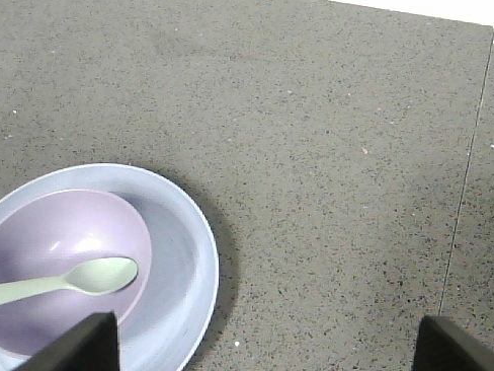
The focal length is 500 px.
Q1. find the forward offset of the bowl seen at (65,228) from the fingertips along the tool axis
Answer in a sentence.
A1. Projected onto the approach axis, the distance from the fingertips to the bowl seen at (65,228) comes to 298 millimetres.

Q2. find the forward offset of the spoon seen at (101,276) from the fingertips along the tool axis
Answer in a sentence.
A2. Projected onto the approach axis, the distance from the fingertips to the spoon seen at (101,276) comes to 263 millimetres.

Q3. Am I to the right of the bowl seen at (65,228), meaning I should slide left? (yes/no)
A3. yes

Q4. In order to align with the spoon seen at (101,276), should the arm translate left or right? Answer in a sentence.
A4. For alignment with the spoon seen at (101,276), the direction of travel is left.

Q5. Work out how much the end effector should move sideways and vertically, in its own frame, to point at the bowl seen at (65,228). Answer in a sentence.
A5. The in-plane displacement from the gripper axis to the bowl seen at (65,228) amounts to 172 millimetres to the left and 85 millimetres down.

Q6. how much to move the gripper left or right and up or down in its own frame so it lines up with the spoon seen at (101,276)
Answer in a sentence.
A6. The in-plane displacement from the gripper axis to the spoon seen at (101,276) amounts to 134 millimetres to the left and 113 millimetres down.

